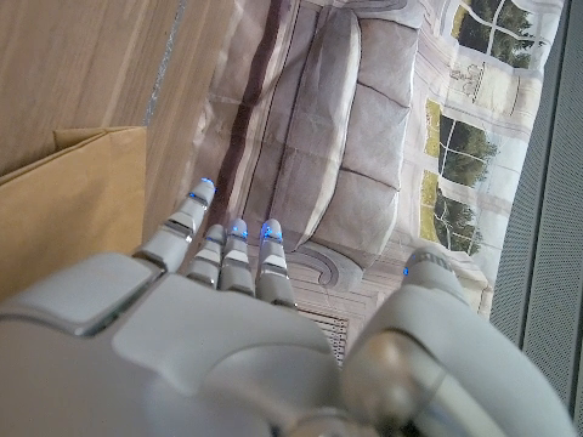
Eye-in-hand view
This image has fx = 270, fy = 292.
Q: Which sits further from the lens, the spot at (x=356, y=38) or the spot at (x=12, y=94)?
A: The spot at (x=356, y=38).
Q: Could you estimate how far the spot at (x=168, y=176) is from the camera in centimeters? A rough figure will do.
A: 44cm.
Q: camera to the spot at (x=275, y=111) distance pls
Give it in centimeters. A rough figure will do.
A: 57cm.
Q: Find the distance between the spot at (x=86, y=244) and the camera. Give it in centimeters. A rough figure will do.
A: 18cm.
Q: Need depth of the spot at (x=452, y=194) from the camera. Give it in centimeters. A rough figure will do.
A: 75cm.
